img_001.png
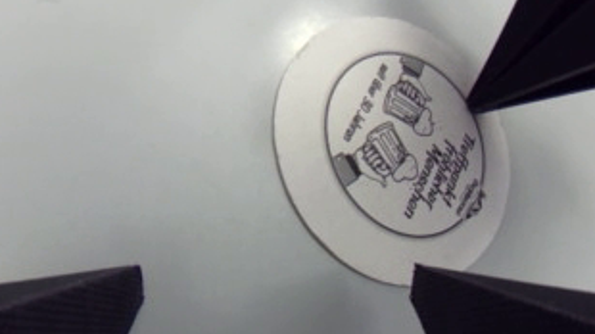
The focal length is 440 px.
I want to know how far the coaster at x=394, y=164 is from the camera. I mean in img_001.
The depth at the coaster at x=394, y=164 is 15.1 cm.
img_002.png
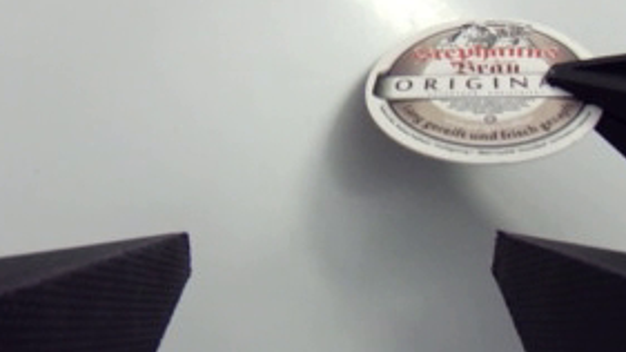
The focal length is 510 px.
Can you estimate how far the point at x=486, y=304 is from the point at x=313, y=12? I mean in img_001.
distance from the point at x=313, y=12 to the point at x=486, y=304 is roughly 11.9 cm
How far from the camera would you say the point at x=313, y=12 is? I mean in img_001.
The point at x=313, y=12 has a depth from the camera of 15.6 cm.
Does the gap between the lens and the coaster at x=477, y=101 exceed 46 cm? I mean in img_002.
no
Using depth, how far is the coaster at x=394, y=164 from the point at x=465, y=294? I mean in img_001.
Between the coaster at x=394, y=164 and the point at x=465, y=294, the distance is 7.2 cm.
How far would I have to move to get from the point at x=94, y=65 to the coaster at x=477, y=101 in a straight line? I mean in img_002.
Between the point at x=94, y=65 and the coaster at x=477, y=101, the distance is 16.3 cm.
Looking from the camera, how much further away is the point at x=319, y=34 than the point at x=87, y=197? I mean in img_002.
The point at x=319, y=34 is more remote from the camera than the point at x=87, y=197 by 3.1 cm.
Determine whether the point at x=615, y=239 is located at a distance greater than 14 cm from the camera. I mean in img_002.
yes
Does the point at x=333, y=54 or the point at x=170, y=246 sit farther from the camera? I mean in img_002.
Between the point at x=170, y=246 and the point at x=333, y=54, the one that lies farther from the camera is the point at x=333, y=54.
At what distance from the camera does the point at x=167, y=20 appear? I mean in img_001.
The depth of the point at x=167, y=20 is 13.6 cm.
